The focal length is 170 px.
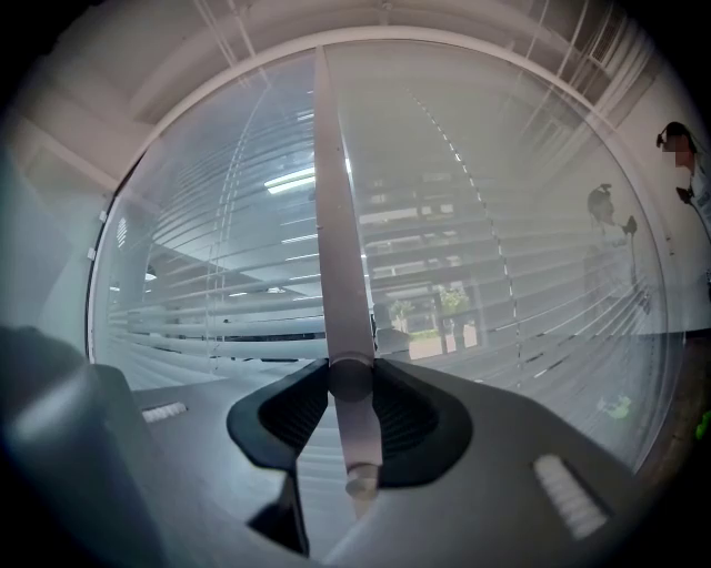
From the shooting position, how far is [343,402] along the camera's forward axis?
94mm

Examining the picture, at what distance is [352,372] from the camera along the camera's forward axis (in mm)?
96

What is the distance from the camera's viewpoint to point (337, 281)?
0.120 metres
